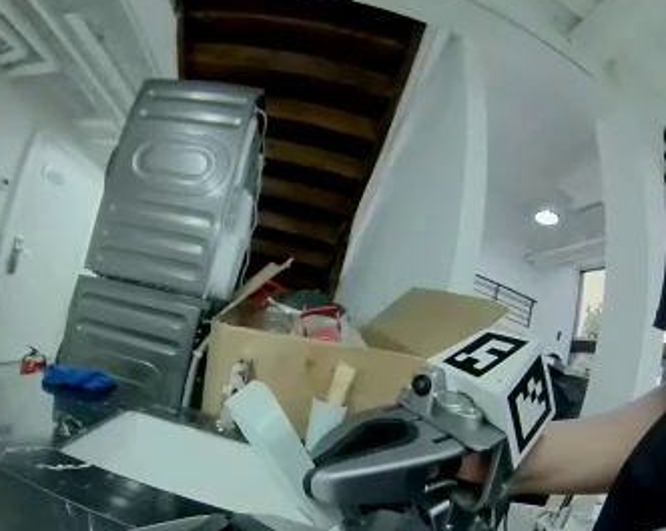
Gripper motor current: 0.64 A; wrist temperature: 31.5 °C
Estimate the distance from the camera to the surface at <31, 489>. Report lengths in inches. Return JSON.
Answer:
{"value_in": 5.9}
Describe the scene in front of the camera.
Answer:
An indoor space with white walls has an open cardboard box full of assorted items beside a dark, glossy counter. Behind it, two grey metal appliance-like units are stacked beneath a dark wooden staircase. A person's arm reaches in from the right, by a gripper device carrying a cube with black and white markers.
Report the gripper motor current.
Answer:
0.64 A
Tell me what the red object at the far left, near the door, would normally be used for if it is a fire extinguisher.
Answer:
A fire extinguisher is used to put out small fires.
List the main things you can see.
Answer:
Cardboard box, stacked grey metal units, wooden stairs, door, blue cloth-like item, marker cube, gripper, arm
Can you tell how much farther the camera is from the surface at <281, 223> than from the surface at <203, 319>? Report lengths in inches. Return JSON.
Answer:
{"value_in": 62.8}
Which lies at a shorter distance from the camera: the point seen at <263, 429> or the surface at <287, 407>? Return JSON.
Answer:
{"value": "point seen at <263, 429>"}
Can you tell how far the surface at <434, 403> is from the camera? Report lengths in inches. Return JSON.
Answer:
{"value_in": 8.8}
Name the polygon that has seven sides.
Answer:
Heptagon
